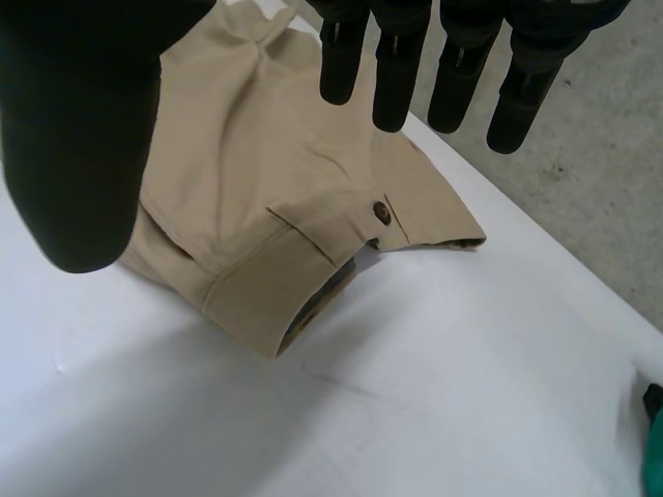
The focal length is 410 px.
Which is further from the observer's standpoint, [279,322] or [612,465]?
[612,465]

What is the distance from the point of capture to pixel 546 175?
1.933 feet

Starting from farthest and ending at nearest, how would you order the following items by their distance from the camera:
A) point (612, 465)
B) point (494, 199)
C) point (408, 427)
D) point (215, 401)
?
1. point (494, 199)
2. point (612, 465)
3. point (408, 427)
4. point (215, 401)

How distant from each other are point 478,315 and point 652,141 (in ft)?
1.244

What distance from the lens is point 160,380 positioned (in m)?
0.182

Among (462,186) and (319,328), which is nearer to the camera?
(319,328)

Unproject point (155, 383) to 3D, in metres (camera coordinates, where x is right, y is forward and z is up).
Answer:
(-0.076, 0.180, -0.061)

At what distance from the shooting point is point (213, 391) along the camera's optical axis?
0.190 metres

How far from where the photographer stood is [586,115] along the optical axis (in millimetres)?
543

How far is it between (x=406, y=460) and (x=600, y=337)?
337 millimetres

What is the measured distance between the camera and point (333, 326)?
255 mm

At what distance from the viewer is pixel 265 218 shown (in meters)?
0.263

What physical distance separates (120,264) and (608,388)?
16.25 inches

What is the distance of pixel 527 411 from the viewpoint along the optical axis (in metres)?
0.290

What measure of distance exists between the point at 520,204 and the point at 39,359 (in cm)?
62.3

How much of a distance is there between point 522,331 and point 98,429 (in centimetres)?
33.2

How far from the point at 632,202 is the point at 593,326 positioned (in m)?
0.206

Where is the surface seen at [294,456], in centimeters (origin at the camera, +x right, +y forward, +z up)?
(-1.5, 18.7, -9.7)

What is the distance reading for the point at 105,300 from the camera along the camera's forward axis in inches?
7.68

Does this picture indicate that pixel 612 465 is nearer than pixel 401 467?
No

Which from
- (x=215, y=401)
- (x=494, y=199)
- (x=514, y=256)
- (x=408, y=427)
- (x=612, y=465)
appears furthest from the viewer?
(x=494, y=199)

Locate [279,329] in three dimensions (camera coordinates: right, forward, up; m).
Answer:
(-0.025, 0.213, -0.044)

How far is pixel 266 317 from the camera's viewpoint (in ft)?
0.710
